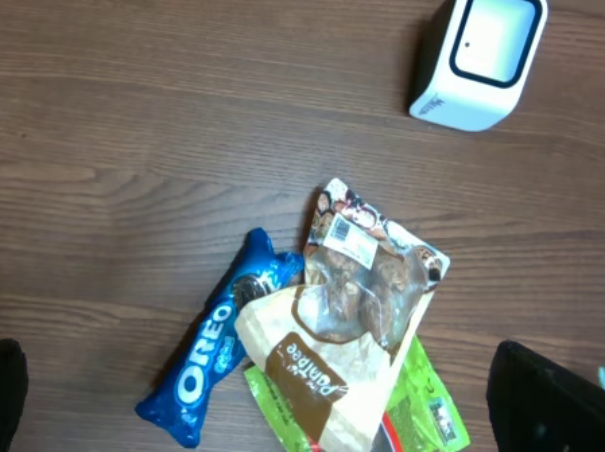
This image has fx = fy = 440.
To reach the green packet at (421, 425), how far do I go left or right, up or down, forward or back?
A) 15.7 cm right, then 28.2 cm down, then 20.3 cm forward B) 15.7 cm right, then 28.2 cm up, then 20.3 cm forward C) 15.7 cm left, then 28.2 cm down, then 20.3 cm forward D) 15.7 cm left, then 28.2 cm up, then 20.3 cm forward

A

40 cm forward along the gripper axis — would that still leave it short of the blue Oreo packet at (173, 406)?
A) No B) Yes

A

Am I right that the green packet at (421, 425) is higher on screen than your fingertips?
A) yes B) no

B

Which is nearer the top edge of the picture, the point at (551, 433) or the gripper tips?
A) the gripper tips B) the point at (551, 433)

A

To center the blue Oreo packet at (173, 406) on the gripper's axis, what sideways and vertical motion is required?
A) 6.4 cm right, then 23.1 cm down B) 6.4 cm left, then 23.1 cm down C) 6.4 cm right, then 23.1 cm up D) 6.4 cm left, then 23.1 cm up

B

